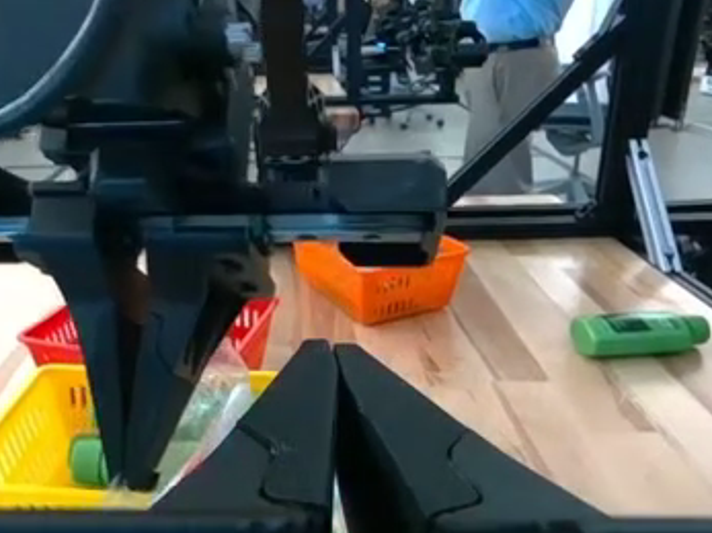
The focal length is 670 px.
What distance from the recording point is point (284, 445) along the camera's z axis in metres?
0.069

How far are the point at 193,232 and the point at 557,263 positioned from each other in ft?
2.344

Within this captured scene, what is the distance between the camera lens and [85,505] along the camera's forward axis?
341mm

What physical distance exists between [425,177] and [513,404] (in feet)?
1.252

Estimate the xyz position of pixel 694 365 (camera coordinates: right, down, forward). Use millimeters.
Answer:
(286, 85, 605)

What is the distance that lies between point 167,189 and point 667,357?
0.548 m

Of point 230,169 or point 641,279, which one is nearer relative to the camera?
point 230,169

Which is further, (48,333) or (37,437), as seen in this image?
(48,333)

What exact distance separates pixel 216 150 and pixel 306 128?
454 millimetres

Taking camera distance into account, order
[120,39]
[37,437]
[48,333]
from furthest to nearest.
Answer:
[48,333] > [37,437] > [120,39]

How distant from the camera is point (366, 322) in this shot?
0.662 meters

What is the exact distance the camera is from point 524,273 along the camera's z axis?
809mm

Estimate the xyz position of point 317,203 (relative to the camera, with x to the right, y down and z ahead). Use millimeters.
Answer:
(-12, -19, 203)

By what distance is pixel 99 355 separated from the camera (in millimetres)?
188

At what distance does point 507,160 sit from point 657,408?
0.742 metres

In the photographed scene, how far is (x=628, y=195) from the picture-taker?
90.5 cm

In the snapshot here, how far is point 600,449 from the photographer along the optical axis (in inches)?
19.22

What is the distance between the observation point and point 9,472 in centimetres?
37.7

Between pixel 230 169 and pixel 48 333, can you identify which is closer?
pixel 230 169

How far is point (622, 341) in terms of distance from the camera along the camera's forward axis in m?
0.607

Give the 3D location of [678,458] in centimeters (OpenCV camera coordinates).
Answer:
(21.7, 13.1, 48.1)

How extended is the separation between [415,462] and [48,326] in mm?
522

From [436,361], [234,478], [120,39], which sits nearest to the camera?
[234,478]
